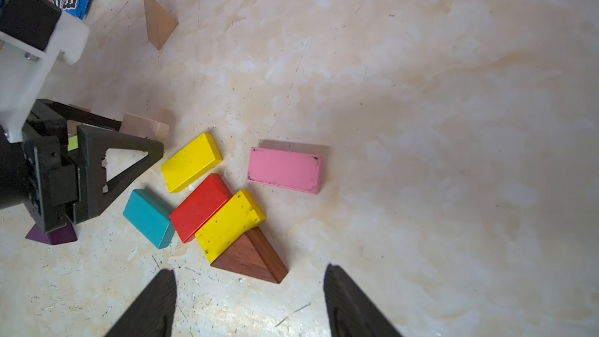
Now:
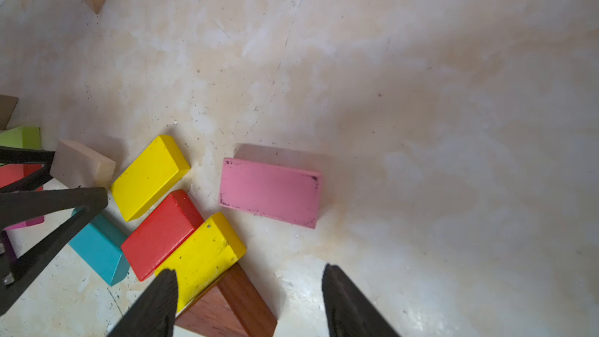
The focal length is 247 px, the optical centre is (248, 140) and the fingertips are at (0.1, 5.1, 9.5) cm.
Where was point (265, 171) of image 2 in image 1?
[281, 155]
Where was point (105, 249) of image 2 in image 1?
[156, 220]
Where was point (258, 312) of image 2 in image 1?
[274, 259]
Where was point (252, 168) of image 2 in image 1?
[271, 153]
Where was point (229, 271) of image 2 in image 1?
[253, 229]
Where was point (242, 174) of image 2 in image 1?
[265, 157]
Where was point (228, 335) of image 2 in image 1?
[252, 269]
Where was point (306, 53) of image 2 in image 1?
[311, 76]
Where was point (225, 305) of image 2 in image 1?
[251, 247]
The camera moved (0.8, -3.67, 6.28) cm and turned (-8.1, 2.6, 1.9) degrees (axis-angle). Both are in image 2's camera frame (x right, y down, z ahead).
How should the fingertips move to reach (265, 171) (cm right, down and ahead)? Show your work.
In image 1: (281, 155)
Lens distortion: small
With the camera's turn undone = (281, 155) rotated by (8.1, -2.6, -1.9) degrees = (270, 119)
Shift in y = 119 - 171 = -52 px
Pixels from centre = 119 - 140 = -21 px
Depth = (focal length × move down - pixels from centre × move ahead) / shift = (247 × (-3.67) - (-21) × 6.28) / (-52) = (-906.49 - (-131.88)) / (-52) = -774.61 / (-52) = 14.9 cm
Right of the camera ≈ 1.0 cm
Down from the camera ≈ 1.7 cm
Offset = (right, down, depth) - fingertips = (1.0, 1.7, 14.9) - (0.1, 5.1, 9.5) = (0.9, -3.4, 5.4) cm
Is that point where the fingertips would close? no
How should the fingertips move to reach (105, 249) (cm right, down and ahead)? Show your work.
In image 1: (156, 220)
Lens distortion: small
With the camera's turn undone = (156, 220) rotated by (8.1, -2.6, -1.9) degrees = (149, 187)
Shift in y = 187 - 249 = -62 px
Pixels from centre = 187 - 140 = 47 px
Depth = (focal length × move down - pixels from centre × move ahead) / shift = (247 × (-3.67) - 47 × 6.28) / (-62) = (-906.49 - 295.16) / (-62) = -1201.65 / (-62) = 19.4 cm
Right of the camera ≈ -11.2 cm
Down from the camera ≈ 8.0 cm
Offset = (right, down, depth) - fingertips = (-11.2, 8.0, 19.4) - (0.1, 5.1, 9.5) = (-11.3, 2.9, 9.9) cm
Is that point where the fingertips would close? no
